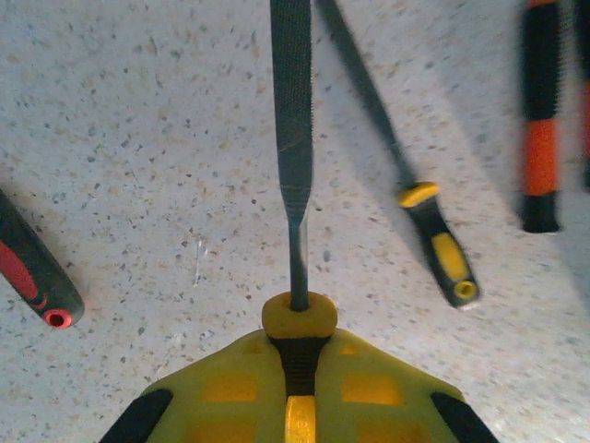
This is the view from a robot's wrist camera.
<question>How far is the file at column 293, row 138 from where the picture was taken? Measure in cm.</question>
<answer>7.3</answer>
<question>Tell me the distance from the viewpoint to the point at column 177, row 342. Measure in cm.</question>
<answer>17.2</answer>
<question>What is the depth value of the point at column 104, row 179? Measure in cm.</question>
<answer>15.2</answer>
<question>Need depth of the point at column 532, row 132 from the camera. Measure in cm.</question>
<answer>14.9</answer>
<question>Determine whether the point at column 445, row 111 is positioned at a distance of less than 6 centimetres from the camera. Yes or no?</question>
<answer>No.</answer>
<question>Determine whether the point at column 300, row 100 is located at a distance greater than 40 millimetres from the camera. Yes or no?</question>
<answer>Yes.</answer>
